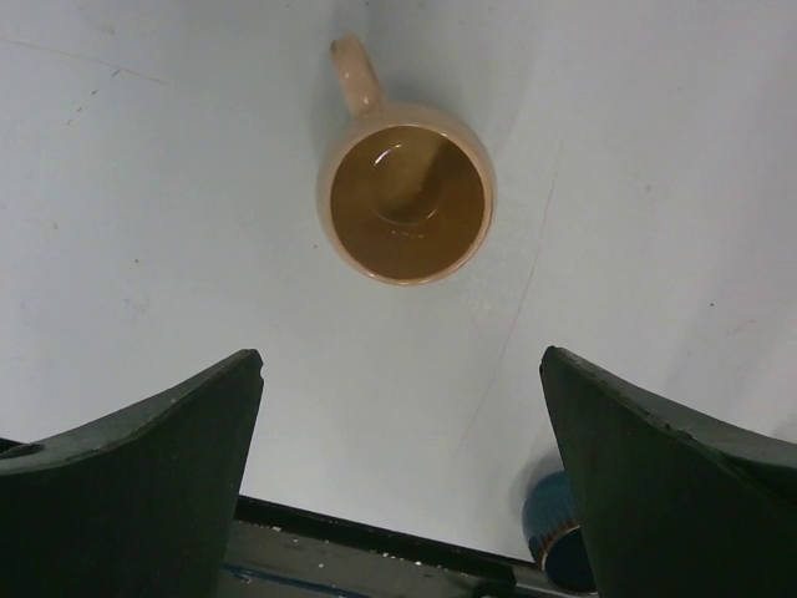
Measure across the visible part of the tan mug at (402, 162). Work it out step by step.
True span ≈ 8.3 cm
Opposite edges: (328, 155), (493, 171)
Span in the image = sqrt((493 - 328)^2 + (171 - 155)^2) = 166 px
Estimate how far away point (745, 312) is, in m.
0.36
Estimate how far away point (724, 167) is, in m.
0.33
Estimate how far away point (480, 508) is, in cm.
43.2
